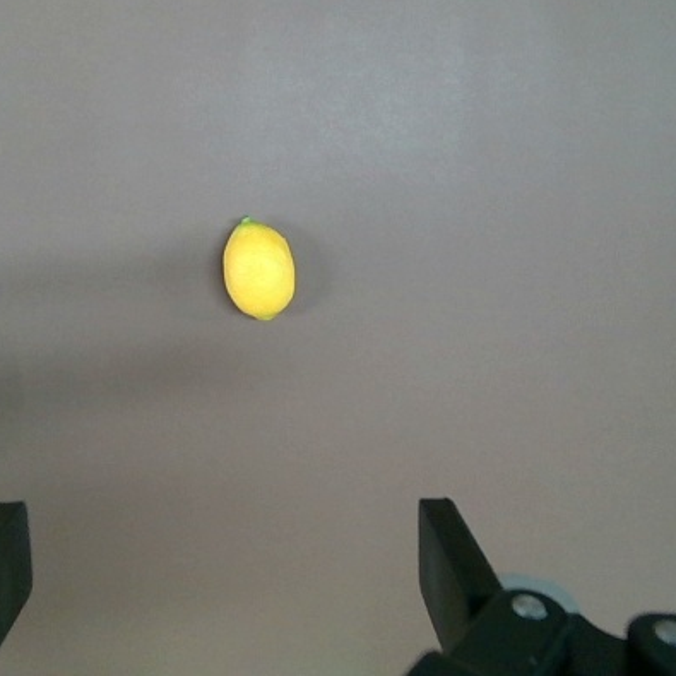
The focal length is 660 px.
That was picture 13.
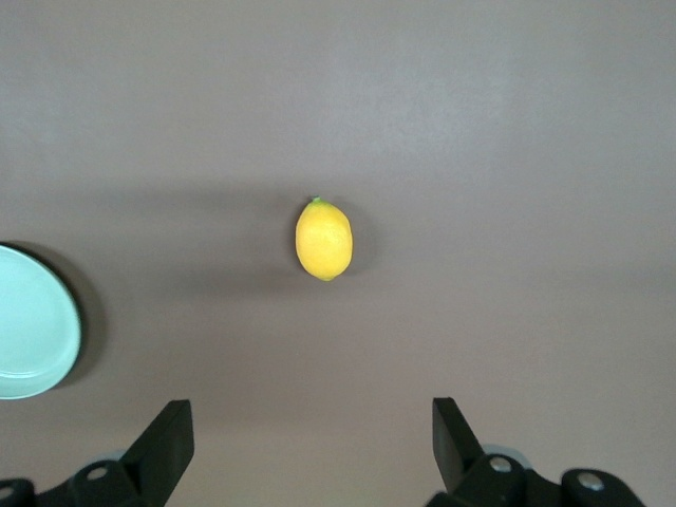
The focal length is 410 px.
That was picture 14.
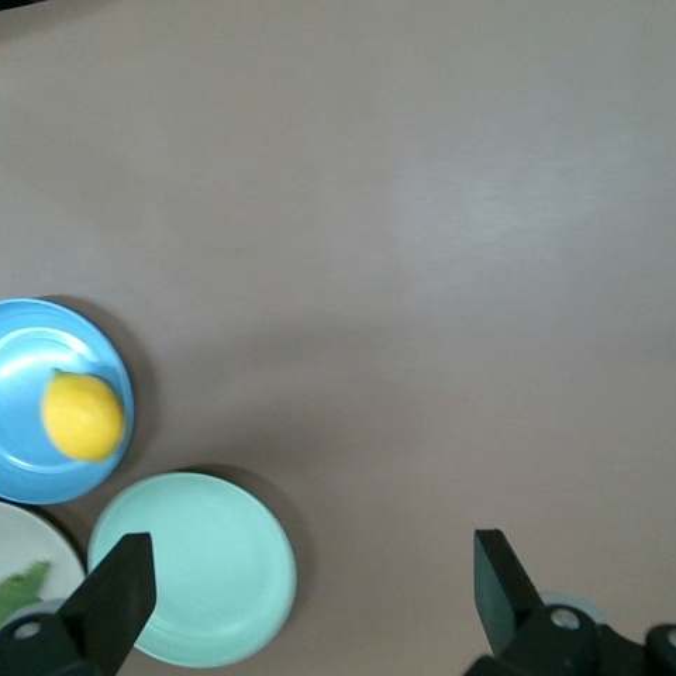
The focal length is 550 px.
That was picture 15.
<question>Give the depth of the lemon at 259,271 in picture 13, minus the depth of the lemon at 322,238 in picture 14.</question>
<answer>133 mm</answer>
